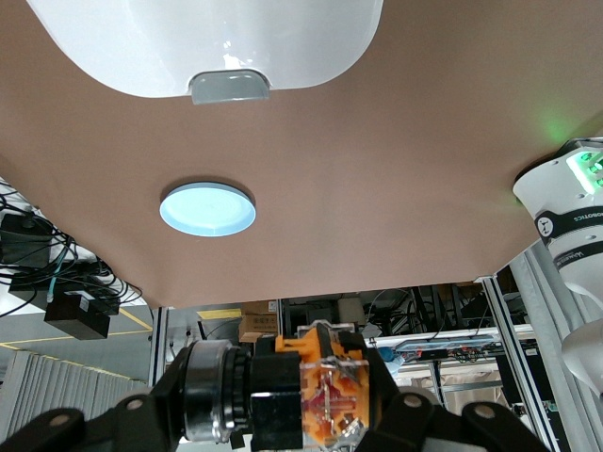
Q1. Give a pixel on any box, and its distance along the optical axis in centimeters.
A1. (208, 42), 26.2 cm

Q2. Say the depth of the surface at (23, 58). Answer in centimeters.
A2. 42.5 cm

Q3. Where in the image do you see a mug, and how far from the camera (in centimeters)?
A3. I don't see a mug.

